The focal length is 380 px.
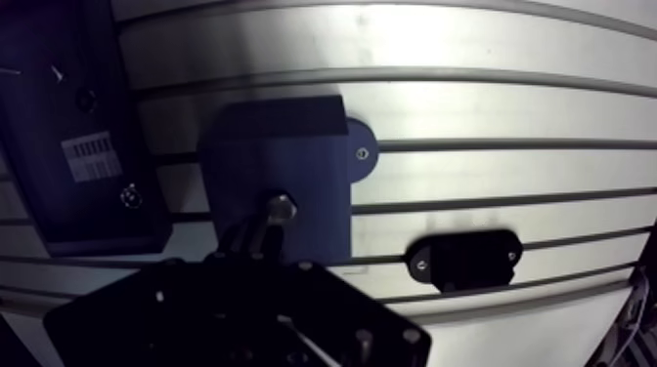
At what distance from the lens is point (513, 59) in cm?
21.5

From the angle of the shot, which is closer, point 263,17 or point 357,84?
point 263,17

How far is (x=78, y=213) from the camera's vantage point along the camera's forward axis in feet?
0.861

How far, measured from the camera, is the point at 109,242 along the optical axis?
254 mm

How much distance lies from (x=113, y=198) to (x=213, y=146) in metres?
0.140

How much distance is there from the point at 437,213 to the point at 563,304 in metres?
0.204

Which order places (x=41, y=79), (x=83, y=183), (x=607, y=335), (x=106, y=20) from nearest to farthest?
(x=106, y=20) < (x=41, y=79) < (x=83, y=183) < (x=607, y=335)

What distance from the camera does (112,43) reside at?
19.8cm

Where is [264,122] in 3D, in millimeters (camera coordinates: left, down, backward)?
(32, -37, -193)

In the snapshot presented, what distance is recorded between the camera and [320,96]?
9.01 inches

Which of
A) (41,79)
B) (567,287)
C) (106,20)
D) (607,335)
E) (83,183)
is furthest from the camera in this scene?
(607,335)

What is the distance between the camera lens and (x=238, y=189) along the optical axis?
0.606ft

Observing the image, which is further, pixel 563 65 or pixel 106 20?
pixel 563 65

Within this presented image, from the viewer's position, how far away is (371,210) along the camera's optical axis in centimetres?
28.0

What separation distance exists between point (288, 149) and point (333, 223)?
0.046 m

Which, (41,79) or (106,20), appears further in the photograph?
(41,79)

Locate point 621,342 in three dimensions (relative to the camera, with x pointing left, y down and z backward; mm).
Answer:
(-401, 201, -358)

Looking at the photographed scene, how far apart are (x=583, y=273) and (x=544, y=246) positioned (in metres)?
0.084

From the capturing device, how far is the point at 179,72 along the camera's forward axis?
8.68 inches

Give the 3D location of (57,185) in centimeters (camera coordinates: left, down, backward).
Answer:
(22.1, -0.6, -25.2)

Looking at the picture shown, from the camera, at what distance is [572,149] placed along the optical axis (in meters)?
0.250

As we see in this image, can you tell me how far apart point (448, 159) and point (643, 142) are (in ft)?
0.680

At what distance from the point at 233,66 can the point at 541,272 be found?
323 mm
